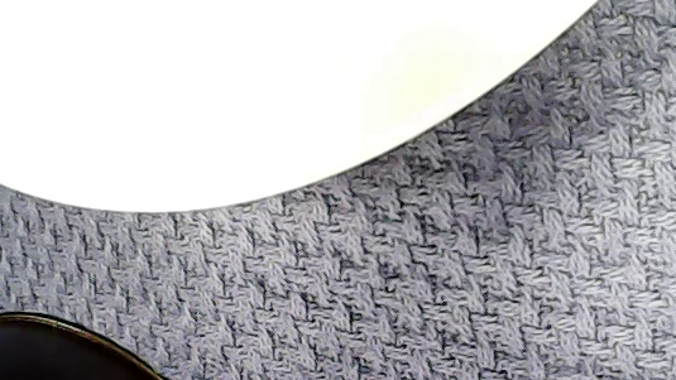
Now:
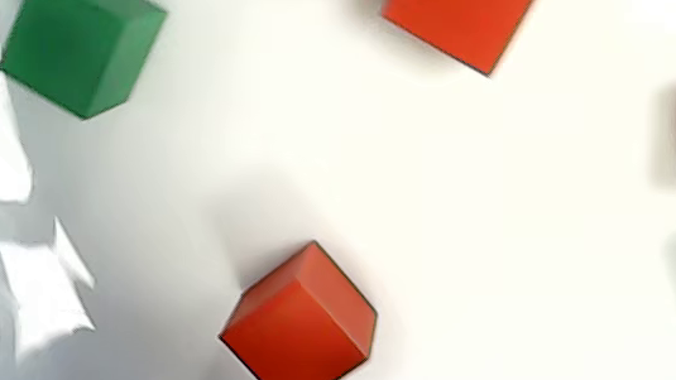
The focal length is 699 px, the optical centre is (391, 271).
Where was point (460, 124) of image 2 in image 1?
out of view
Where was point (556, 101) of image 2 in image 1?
out of view
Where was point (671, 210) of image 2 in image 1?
out of view
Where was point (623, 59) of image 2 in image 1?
out of view
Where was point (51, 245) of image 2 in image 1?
out of view
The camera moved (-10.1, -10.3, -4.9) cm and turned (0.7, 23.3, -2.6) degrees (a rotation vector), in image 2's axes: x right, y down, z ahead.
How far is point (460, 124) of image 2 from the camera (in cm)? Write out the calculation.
Same point in image 1: out of view, so can't triangulate
Estimated depth ≈ 13.3 cm
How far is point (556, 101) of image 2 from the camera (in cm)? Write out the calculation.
Same point in image 1: out of view, so can't triangulate
Estimated depth ≈ 13.0 cm
